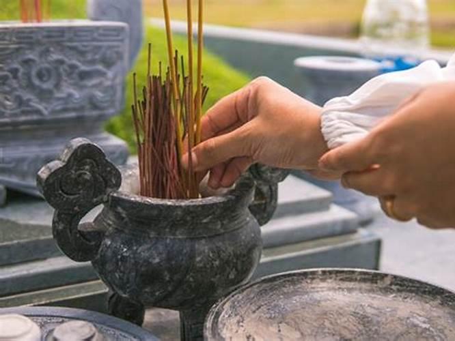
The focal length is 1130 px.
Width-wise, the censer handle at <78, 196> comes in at 6.7 cm.
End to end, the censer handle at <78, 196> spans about 12.1 cm.
